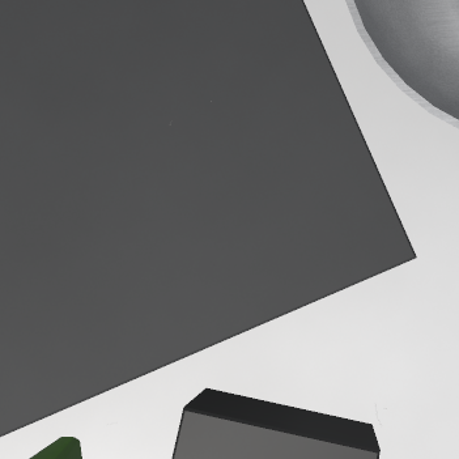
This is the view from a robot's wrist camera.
Shift the hand to face the box @ 110,149: how much over and up or down? I need it in mm.
72 mm left, then 32 mm up
Are my finger tips less than 300 mm off from point 374,440? Yes or no?
yes
Tell me which way, left or right, the TCP should go for point 77,327.
left
What distance is the box @ 110,149 from the camera at? I need it in mm.
234 mm
